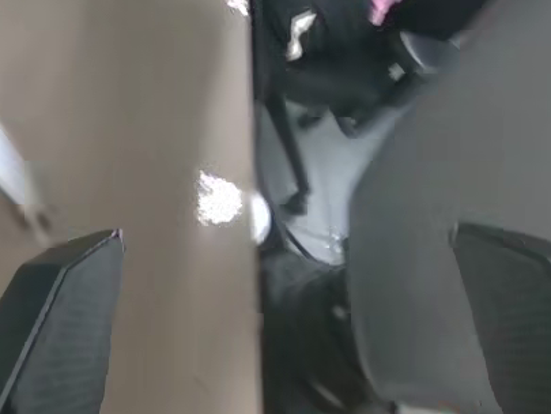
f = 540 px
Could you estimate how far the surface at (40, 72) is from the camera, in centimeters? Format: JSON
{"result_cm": 23.5}
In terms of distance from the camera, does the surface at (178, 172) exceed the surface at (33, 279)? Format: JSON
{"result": true}
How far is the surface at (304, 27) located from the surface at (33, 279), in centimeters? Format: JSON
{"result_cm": 91.5}
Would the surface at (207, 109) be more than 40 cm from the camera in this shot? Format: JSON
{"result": false}
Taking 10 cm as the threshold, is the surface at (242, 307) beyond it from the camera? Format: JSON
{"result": true}
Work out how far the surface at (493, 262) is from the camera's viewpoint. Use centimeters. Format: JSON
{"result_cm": 9.2}
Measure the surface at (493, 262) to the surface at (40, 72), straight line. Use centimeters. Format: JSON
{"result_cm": 21.2}
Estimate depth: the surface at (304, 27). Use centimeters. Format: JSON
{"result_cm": 92.8}
